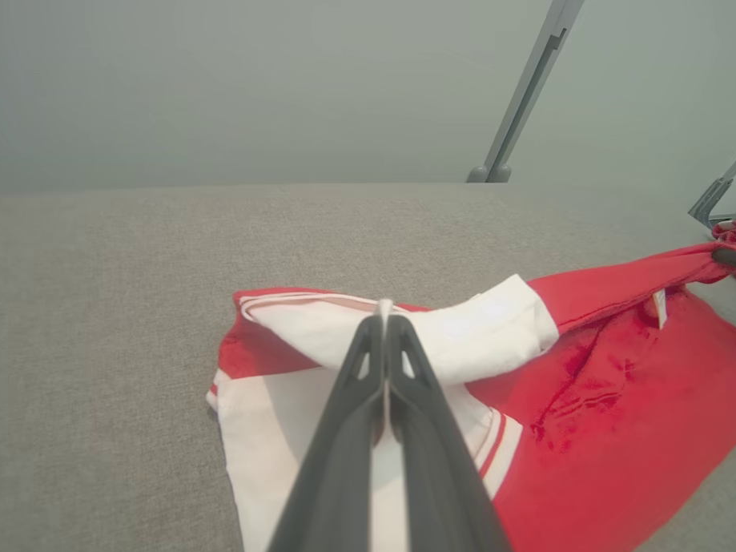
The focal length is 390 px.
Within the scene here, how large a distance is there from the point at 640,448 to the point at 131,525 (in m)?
0.262

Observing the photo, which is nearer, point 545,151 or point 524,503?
point 524,503

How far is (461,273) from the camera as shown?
1.023ft

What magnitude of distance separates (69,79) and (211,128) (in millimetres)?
169

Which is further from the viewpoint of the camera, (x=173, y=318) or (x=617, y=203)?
(x=617, y=203)

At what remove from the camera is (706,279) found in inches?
12.95

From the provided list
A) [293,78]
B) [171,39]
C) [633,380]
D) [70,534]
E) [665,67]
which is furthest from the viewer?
[665,67]

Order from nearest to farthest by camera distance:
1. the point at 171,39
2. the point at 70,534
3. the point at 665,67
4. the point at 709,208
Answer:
the point at 70,534, the point at 171,39, the point at 665,67, the point at 709,208

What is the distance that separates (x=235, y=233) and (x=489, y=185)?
0.310 metres

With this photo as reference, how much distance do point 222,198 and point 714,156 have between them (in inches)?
53.15

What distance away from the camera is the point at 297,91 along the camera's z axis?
597 millimetres

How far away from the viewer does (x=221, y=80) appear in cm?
55.3

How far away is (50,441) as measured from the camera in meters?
0.172

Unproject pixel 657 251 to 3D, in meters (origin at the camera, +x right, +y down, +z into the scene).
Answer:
(0.331, -0.029, 0.423)

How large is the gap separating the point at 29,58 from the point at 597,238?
678 millimetres

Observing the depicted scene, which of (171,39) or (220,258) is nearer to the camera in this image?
(220,258)

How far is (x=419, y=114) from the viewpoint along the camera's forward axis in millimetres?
689

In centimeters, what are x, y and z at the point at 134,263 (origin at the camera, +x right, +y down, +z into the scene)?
(-15.1, -0.7, 26.1)

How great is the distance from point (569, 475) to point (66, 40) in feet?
2.134

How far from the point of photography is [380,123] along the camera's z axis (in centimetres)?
67.6

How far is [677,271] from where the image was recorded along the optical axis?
1.003 ft

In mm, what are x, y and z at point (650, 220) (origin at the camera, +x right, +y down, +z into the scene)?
(375, -74, 493)

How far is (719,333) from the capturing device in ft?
1.025
